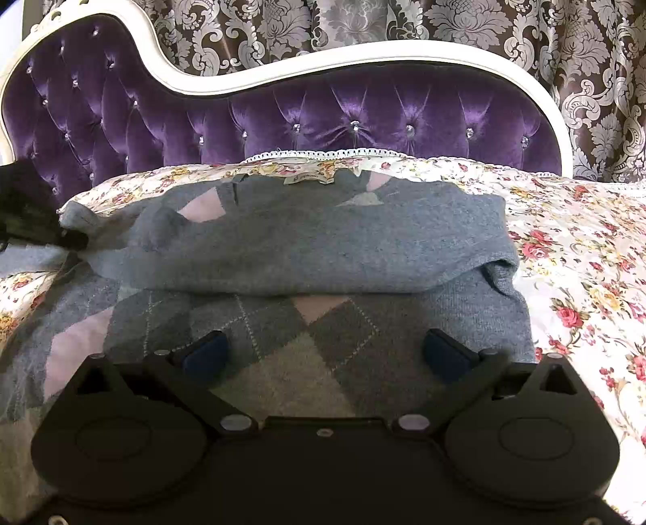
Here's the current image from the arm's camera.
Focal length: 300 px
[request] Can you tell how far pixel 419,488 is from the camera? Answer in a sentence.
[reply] Looking through the camera, pixel 419,488 is about 0.039 m away.
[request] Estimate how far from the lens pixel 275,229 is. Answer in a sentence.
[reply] The distance from the camera to pixel 275,229 is 0.244 m.
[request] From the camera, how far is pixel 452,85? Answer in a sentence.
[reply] The estimated depth of pixel 452,85 from the camera is 0.373 m.
